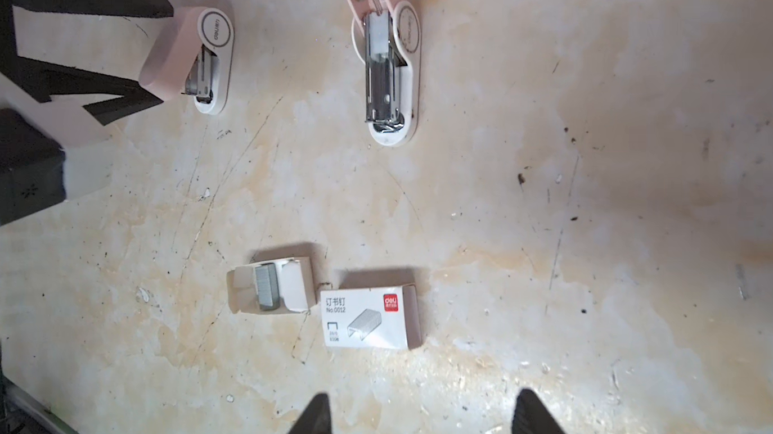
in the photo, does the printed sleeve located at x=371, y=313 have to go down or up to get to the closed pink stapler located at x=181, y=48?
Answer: Up.
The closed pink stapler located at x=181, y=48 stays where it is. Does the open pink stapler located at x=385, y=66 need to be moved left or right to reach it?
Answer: Left.
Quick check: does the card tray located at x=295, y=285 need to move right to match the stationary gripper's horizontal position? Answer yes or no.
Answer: Yes.
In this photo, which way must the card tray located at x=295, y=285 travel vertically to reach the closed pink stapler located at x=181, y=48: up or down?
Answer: Up.
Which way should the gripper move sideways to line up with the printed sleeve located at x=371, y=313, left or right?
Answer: Left.
